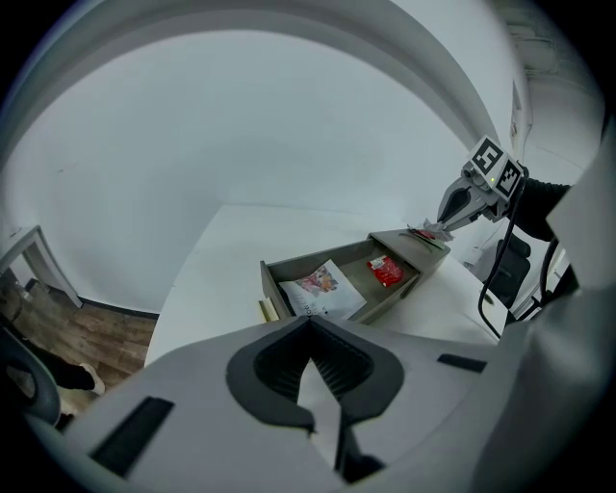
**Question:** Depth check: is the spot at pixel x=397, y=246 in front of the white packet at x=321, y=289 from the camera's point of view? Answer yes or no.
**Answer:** No.

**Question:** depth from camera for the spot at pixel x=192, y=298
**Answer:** Close to 15.9 centimetres.

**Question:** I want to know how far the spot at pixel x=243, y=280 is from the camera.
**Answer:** It's 20.5 centimetres away.

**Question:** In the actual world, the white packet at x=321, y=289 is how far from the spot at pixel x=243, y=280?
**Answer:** Around 11.8 centimetres.

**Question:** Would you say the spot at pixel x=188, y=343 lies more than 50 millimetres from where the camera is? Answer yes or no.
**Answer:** Yes.

